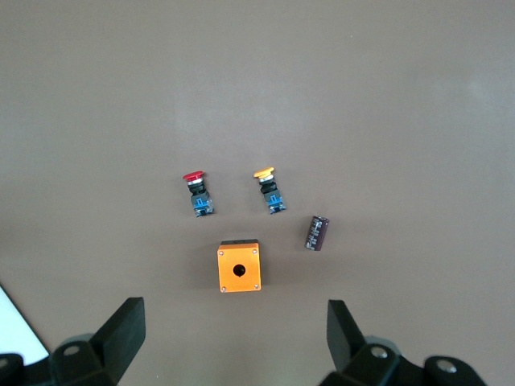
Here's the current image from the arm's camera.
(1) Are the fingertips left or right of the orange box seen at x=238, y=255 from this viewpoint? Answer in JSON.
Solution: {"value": "right"}
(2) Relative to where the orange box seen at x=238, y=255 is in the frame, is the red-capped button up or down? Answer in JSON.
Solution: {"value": "up"}
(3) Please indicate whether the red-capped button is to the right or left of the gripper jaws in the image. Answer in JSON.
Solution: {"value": "left"}
